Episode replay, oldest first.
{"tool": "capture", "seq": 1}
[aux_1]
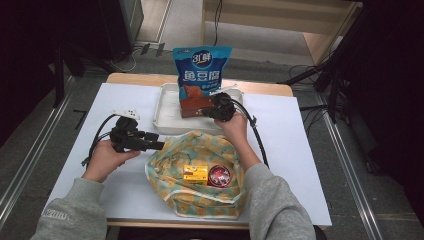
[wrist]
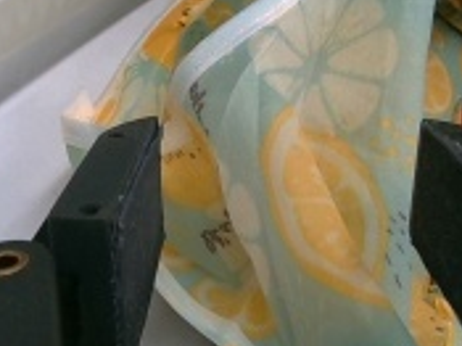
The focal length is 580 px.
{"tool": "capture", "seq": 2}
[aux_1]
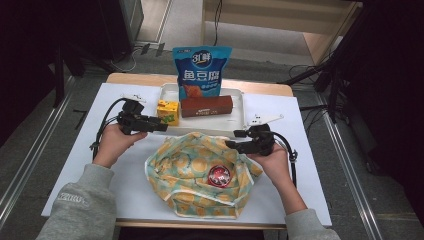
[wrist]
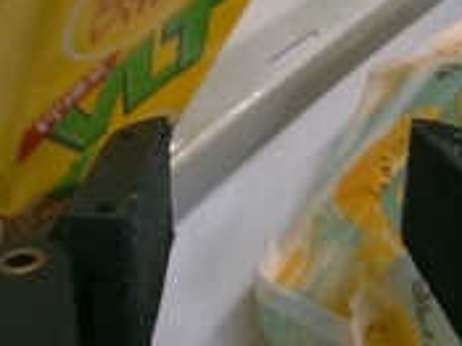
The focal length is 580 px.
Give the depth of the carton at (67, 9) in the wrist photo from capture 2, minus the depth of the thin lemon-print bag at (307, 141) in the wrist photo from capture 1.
-4.5 cm.
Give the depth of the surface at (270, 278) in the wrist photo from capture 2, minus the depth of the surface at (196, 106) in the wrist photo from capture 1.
2.1 cm.
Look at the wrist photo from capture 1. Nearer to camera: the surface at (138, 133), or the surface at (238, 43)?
The surface at (138, 133).
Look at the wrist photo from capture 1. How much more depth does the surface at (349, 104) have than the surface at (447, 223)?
3.8 cm.
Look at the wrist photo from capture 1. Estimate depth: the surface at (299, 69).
13.2 cm.
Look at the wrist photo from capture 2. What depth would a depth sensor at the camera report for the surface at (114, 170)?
8.5 cm.
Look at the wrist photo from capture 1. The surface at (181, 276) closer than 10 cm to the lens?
No.
